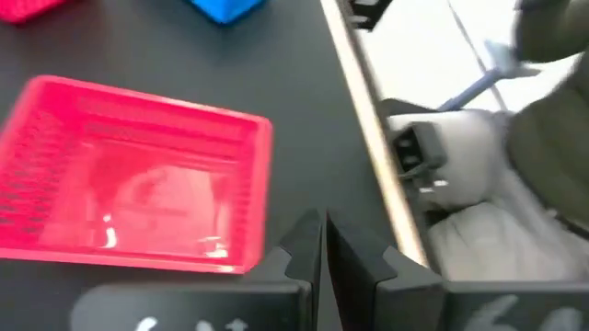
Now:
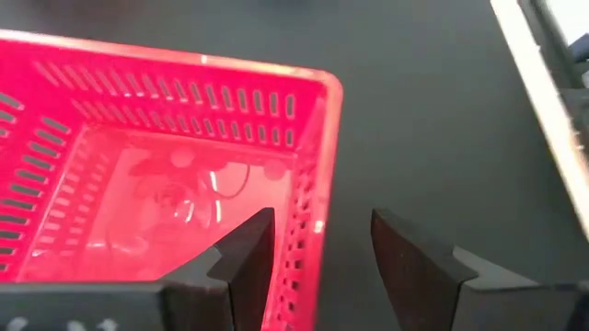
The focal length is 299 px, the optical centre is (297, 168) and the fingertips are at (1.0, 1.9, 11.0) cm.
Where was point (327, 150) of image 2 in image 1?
[261, 162]
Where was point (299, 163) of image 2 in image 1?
[240, 167]
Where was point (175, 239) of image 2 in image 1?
[158, 213]
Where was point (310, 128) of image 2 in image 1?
[247, 147]
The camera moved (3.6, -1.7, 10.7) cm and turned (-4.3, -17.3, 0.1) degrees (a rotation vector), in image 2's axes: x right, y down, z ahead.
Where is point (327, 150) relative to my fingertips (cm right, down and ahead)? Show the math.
Match in image 1: (261, 162)
Lens distortion: small, but the shift is too small to rely on once the turn is undone
Estimated depth ≈ 10.0 cm
Right of the camera = (x - centre x) × depth / focal length = (327 - 297) × 10.0 / 299 = 1.0 cm
Down from the camera = (y - centre y) × depth / focal length = (150 - 168) × 10.0 / 299 = -0.6 cm
Offset = (right, down, depth) - fingertips = (1.0, -0.6, 10.0) - (1.0, 1.9, 11.0) = (0.0, -2.5, -1.0) cm
Between the fingers? no
